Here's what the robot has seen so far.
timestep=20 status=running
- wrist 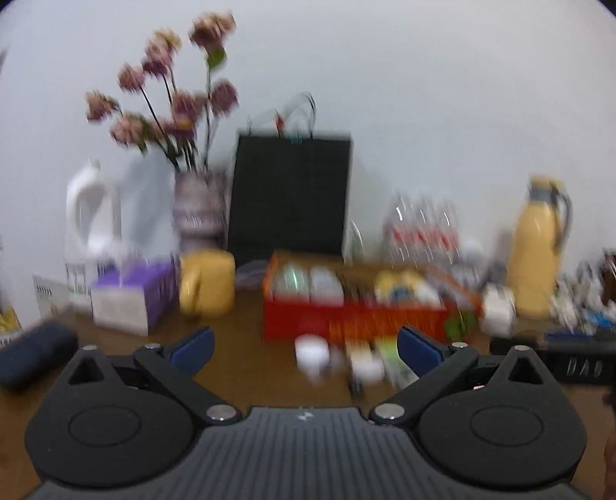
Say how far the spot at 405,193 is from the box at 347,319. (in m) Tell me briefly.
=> Somewhere around 0.410 m.
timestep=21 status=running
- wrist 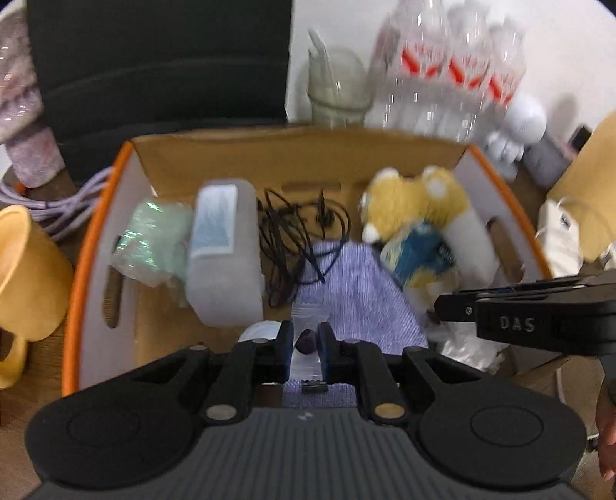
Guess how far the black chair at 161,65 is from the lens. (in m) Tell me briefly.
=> Estimated at 0.175 m.
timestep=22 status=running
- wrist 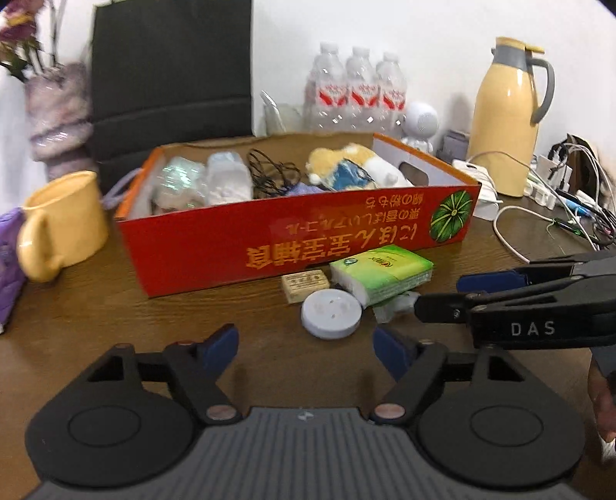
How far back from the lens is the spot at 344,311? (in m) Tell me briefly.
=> 0.192 m, roughly.
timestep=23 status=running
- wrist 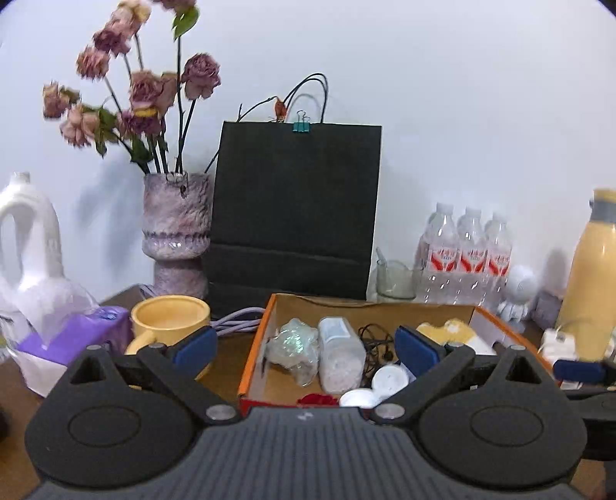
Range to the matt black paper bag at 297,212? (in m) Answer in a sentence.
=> That's 0.424 m.
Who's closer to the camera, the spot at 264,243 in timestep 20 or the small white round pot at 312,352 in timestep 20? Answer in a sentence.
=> The small white round pot at 312,352 in timestep 20 is closer to the camera.
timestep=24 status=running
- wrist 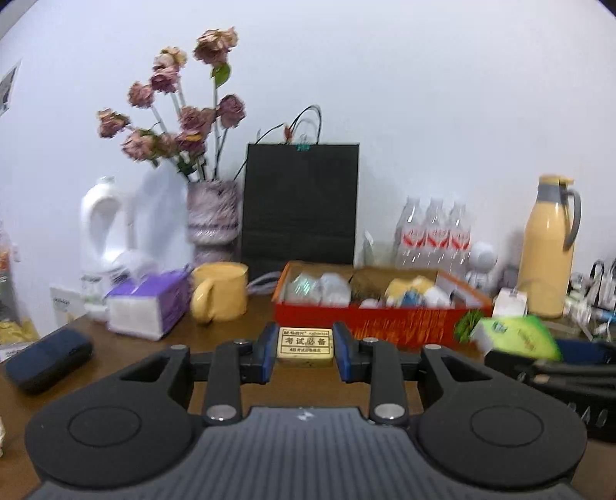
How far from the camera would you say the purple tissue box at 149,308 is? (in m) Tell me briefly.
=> Roughly 0.359 m.
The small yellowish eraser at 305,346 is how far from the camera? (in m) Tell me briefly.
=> About 0.129 m.
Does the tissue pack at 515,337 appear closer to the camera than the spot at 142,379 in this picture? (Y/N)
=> N
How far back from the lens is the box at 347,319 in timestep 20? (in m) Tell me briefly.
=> About 0.368 m from the camera.
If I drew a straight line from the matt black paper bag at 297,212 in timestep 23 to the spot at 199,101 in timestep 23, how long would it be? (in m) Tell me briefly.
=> Approximately 0.334 m.
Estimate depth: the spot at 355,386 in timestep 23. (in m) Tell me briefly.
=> Looks like 0.295 m.
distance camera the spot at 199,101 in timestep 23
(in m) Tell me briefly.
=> Roughly 0.499 m.
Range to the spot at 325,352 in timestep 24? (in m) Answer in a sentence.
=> Its depth is about 0.125 m.
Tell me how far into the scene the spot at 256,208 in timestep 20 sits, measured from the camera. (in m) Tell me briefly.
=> Approximately 0.601 m.
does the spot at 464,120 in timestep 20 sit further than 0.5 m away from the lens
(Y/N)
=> Y
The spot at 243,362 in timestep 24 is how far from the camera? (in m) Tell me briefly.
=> Roughly 0.095 m.
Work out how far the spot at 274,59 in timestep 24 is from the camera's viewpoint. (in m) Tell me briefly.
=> About 0.640 m.
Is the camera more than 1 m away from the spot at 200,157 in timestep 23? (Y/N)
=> N
